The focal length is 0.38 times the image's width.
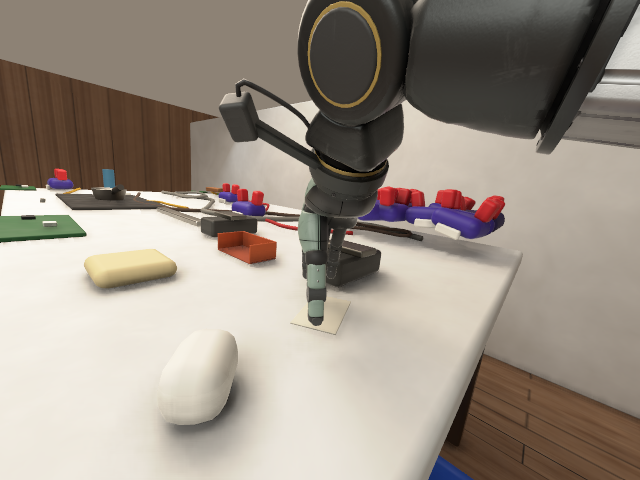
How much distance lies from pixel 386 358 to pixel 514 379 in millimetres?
1587

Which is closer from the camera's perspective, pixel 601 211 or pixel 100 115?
pixel 601 211

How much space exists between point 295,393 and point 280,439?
0.125 feet

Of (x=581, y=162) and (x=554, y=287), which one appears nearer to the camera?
(x=581, y=162)

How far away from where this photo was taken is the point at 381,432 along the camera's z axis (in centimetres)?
17.6

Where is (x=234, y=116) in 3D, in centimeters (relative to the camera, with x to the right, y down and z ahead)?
(-5.2, -7.6, 15.9)

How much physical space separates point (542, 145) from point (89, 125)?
5.179 m

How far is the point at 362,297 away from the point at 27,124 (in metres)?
4.979

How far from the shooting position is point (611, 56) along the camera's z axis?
0.085 metres

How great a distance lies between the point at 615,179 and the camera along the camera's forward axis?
1140 mm

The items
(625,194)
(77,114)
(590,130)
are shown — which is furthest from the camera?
(77,114)

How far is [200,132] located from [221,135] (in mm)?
566

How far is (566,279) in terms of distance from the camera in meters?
1.277

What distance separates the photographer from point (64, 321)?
0.266m

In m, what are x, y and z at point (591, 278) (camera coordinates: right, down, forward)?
(1.281, 0.182, 1.220)

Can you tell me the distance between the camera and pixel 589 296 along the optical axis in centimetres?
123.1

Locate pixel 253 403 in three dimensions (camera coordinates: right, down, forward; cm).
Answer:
(-4.9, 12.0, 18.9)

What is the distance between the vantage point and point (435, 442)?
7.13 inches

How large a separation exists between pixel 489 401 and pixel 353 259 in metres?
1.278

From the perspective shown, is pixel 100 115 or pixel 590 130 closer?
pixel 590 130

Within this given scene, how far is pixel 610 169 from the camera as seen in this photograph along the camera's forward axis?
114.6cm

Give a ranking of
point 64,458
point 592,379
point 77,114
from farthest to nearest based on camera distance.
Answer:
point 77,114, point 592,379, point 64,458

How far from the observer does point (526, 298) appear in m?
1.389
